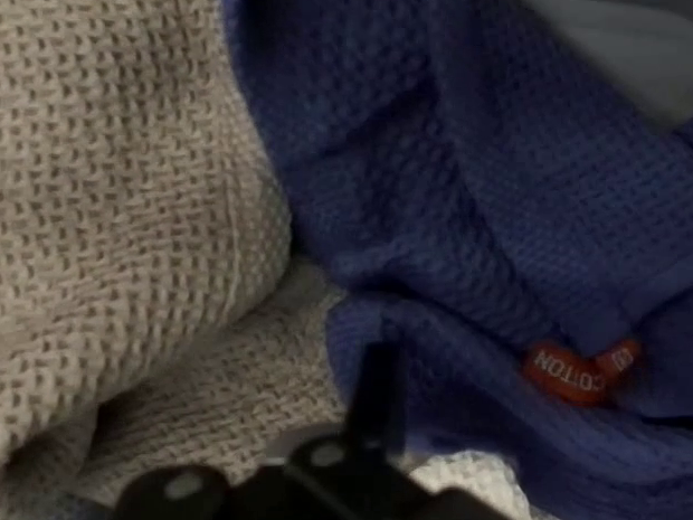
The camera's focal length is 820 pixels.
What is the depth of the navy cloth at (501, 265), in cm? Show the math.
Real size ≈ 11.8 cm
Edges: (429, 453), (583, 55)
Apparent size = √((583 − 429)² + (453 − 55)²) = 427 px
Depth = focal length × real size ÷ apparent size = 820 × 11.8 ÷ 427 = 22.7 cm
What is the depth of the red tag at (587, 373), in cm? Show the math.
Real size ≈ 2.8 cm
Edges: (524, 376), (626, 372)
Apparent size = √((626 − 524)² + (376 − 372)²) = 102 px
Depth = focal length × real size ÷ apparent size = 820 × 2.8 ÷ 102 = 22.5 cm
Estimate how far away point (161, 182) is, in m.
0.206
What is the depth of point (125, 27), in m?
0.199
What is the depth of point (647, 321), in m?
0.226
